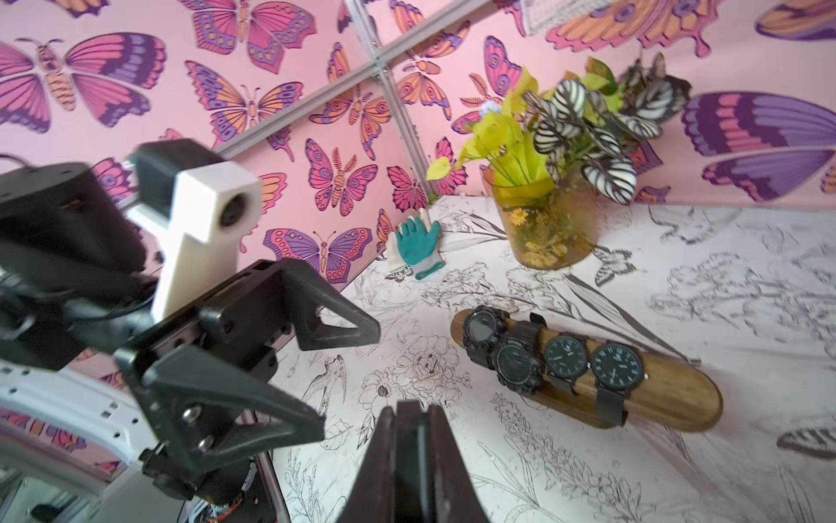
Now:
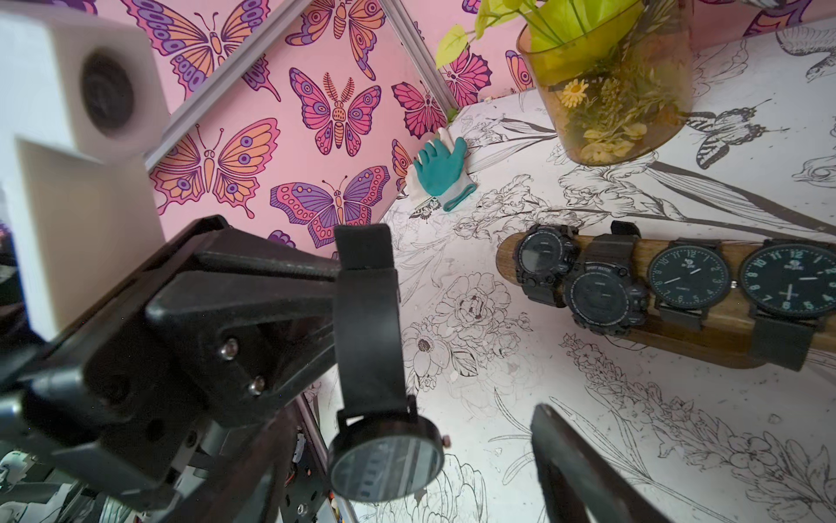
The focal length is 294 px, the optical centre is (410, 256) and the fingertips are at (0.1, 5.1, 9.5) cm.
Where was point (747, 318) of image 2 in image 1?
[594, 387]
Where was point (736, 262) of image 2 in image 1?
[592, 351]
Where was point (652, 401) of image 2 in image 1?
[546, 448]
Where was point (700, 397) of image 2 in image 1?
[575, 447]
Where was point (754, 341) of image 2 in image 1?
[598, 404]
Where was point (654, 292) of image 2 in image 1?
[547, 364]
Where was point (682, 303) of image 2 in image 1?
[561, 374]
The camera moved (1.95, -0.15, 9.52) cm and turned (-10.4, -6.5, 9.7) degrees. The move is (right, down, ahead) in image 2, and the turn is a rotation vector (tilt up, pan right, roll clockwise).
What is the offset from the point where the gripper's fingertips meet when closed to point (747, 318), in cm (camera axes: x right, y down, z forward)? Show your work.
Match in image 1: (594, 387)
Lens distortion: small
Without the rotation = (594, 387) rotated by (10.4, 6.5, -9.7) degrees = (648, 300)
Disparity in x = 648 - 747 = -99 px
Pixels from centre = 648 - 410 = 238 px
Depth = (focal length * move right - pixels from centre * move ahead) / disparity = (294 * 1.95 - 238 * 9.52) / (-99) = (573.3 - 2265.76) / (-99) = -1692.46 / (-99) = 17.1 cm
Right of the camera ≈ 19.7 cm
Down from the camera ≈ 3.4 cm
From the fingertips = (right, down, depth) - fingertips = (19.7, 3.4, 17.1) - (0.1, 5.1, 9.5) = (19.6, -1.7, 7.6) cm
Would closing now pinch that exact spot? no
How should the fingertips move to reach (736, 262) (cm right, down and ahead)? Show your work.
Match in image 1: (592, 351)
Lens distortion: small
Without the rotation = (592, 351) rotated by (10.4, 6.5, -9.7) degrees = (645, 264)
Disparity in x = 645 - 736 = -91 px
Pixels from centre = 645 - 410 = 235 px
Depth = (focal length * move right - pixels from centre * move ahead) / disparity = (294 * 1.95 - 235 * 9.52) / (-91) = (573.3 - 2237.2) / (-91) = -1663.9 / (-91) = 18.3 cm
Right of the camera = (x - centre x) * depth / focal length = (736 - 410) * 18.3 / 294 = 20.3 cm
Down from the camera = (y - centre y) * depth / focal length = (262 - 256) * 18.3 / 294 = 0.4 cm
From the fingertips = (right, down, depth) - fingertips = (20.3, 0.4, 18.3) - (0.1, 5.1, 9.5) = (20.2, -4.7, 8.8) cm
Would closing now pinch that exact spot? no
